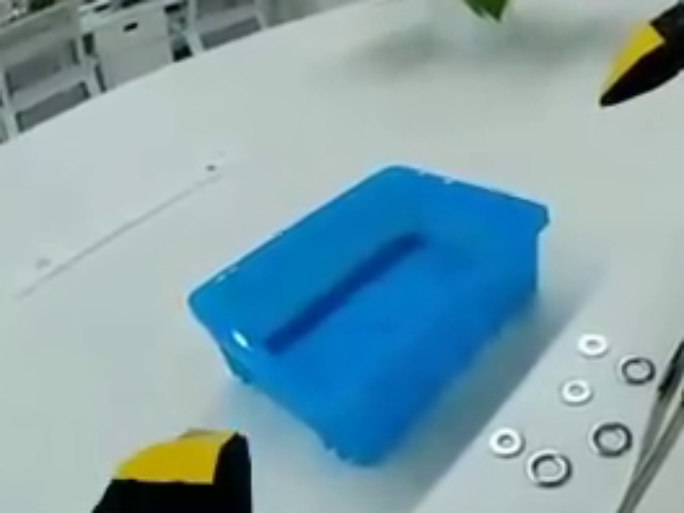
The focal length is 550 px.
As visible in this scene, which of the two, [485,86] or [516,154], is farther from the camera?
[485,86]

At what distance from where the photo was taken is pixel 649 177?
37.9 cm

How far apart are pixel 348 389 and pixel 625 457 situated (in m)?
0.122

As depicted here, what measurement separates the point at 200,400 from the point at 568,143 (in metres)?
0.374

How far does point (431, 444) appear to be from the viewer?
240 mm

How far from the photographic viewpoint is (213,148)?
0.603 meters

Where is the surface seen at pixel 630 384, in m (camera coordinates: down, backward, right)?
(0.066, -0.233, 0.135)

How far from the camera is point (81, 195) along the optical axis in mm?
576

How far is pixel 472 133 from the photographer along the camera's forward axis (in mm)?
505

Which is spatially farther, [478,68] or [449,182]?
[478,68]

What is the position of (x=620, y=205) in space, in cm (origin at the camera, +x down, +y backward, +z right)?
(-3.5, -35.7, 20.0)

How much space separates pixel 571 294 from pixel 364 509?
17.3 centimetres

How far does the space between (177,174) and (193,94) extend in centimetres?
31.7

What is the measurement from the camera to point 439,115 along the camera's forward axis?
56.3 cm

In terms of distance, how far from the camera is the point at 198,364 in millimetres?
320

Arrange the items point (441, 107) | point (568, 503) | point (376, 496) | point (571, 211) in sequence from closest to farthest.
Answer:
point (568, 503)
point (376, 496)
point (571, 211)
point (441, 107)

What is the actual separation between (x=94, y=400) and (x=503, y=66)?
620 mm

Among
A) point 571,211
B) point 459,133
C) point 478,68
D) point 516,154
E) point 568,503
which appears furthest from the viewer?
point 478,68

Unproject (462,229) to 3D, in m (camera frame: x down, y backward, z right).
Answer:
(-0.017, -0.334, 0.075)

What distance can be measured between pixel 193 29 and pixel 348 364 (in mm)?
2798

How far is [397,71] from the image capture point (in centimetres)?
72.3

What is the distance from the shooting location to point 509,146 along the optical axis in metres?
0.471

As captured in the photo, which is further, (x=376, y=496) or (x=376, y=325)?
(x=376, y=325)
